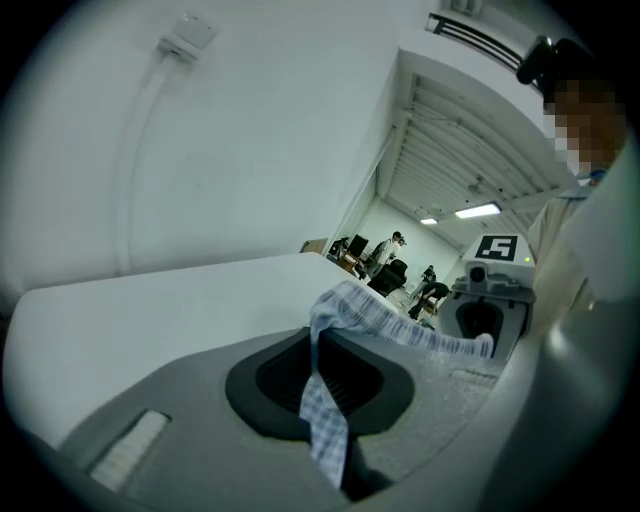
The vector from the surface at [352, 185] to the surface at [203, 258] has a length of 1.486m.
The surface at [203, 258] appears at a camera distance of 0.435m.
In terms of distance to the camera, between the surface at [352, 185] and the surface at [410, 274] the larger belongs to the surface at [410, 274].
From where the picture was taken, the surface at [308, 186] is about 0.777m away.
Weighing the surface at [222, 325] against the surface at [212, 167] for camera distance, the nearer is the surface at [222, 325].
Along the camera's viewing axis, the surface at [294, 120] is 0.425m out.
